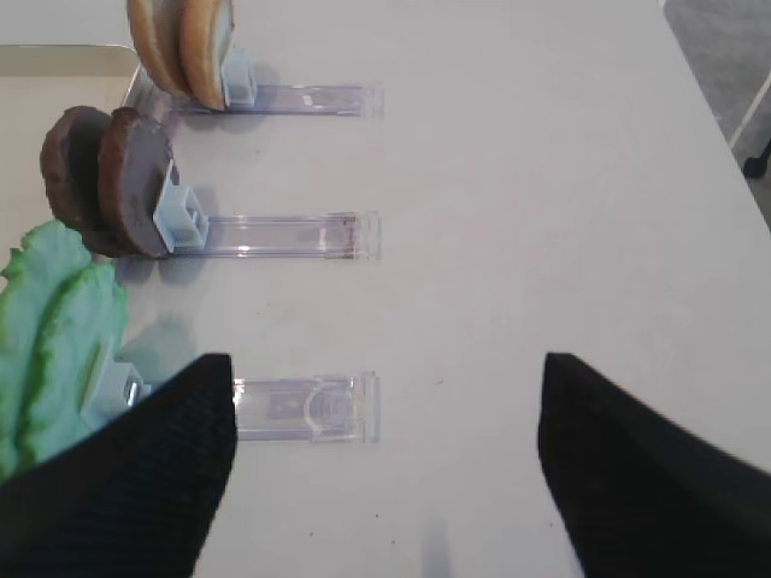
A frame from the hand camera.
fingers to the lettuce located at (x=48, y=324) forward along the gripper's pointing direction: 9.8 centimeters
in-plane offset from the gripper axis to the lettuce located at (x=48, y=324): 12.8 centimeters left and 3.3 centimeters down
